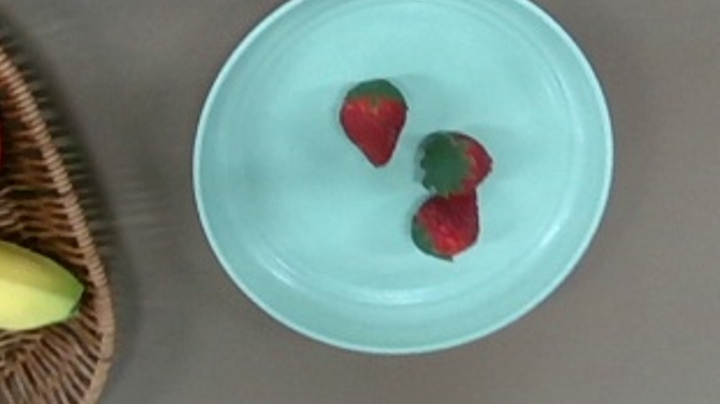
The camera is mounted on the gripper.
Query: Would a computed width ratio of the pale mint plate located at (305, 221) over the strawberry located at (372, 112) above one be a mistake?
(A) no
(B) yes
Result: A
Query: If the strawberry located at (372, 112) were laid flat and centered on top of the pale mint plate located at (305, 221), would it overhang the edges?
(A) no
(B) yes
Result: A
